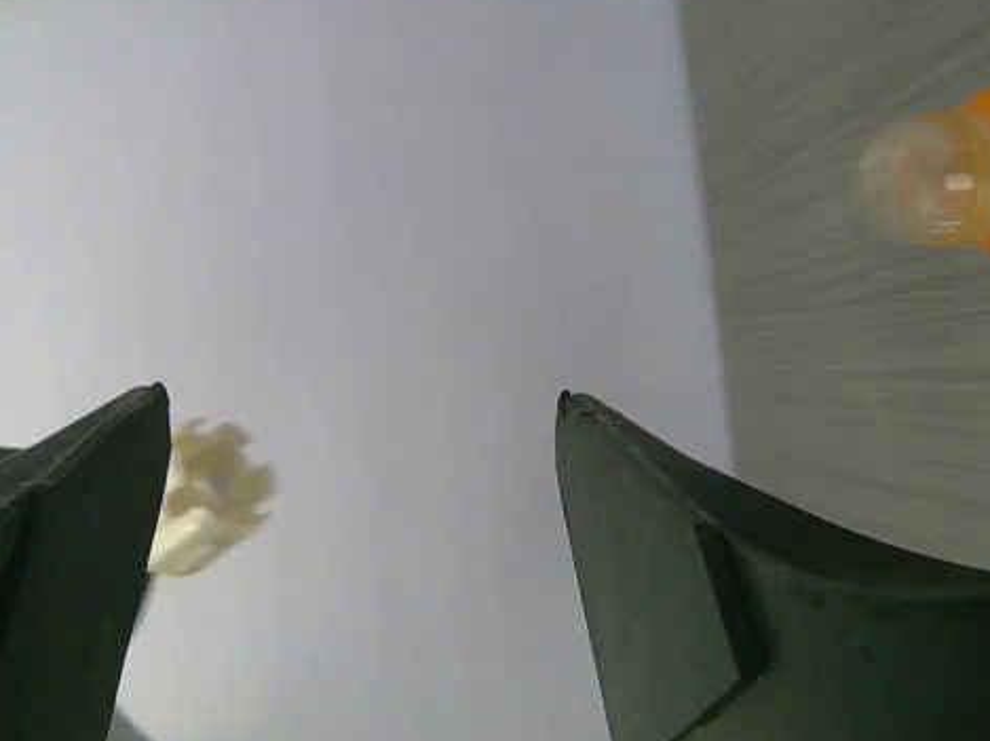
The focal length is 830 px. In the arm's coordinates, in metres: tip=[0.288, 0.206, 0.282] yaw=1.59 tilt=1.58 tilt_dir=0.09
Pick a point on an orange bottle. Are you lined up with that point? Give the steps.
Orange bottle: at (953, 176)
Spot straight below the gripper: right of the image
Gap right in the image ~ 0.054 m (as if seen from straight overhead; perspective puts the point's pixel left of the landing spot)
Gap up in the image ~ -0.094 m
Image right, in the arm's axes = (cos(yaw), sin(yaw)) = (cos(1.59), sin(1.59)) = (-0.019, 1.000)
Image up, in the arm's axes = (-sin(yaw), cos(yaw)) = (-1.000, -0.019)
Move = gap right * image right + gap up * image up = 0.054 * (-0.019, 1.000) + (-0.094) * (-1.000, -0.019) = (0.093, 0.056) m
Goal = tip + move = (0.288, 0.206) + (0.093, 0.056) = (0.381, 0.262) m
Length of the move = sqrt(0.093**2 + 0.056**2) = 0.109 m
Lined up (within 0.02 m)? 0.109 >= 0.02, so no
